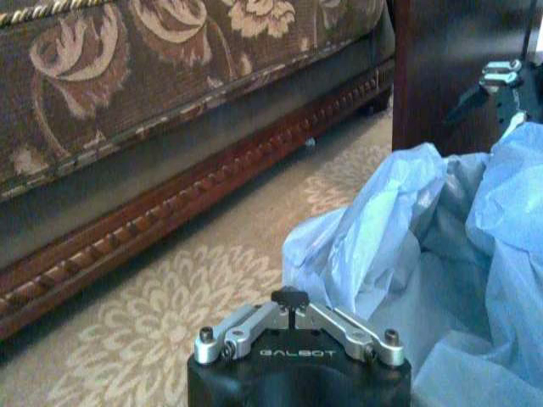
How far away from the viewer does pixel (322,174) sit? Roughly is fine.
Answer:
about 88 centimetres
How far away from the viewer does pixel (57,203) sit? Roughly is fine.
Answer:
about 49 centimetres
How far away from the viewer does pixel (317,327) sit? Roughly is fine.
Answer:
about 16 centimetres
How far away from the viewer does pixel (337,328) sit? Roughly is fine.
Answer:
about 14 centimetres
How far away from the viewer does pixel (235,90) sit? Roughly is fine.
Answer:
about 60 centimetres
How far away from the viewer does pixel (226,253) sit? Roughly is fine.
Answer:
about 67 centimetres
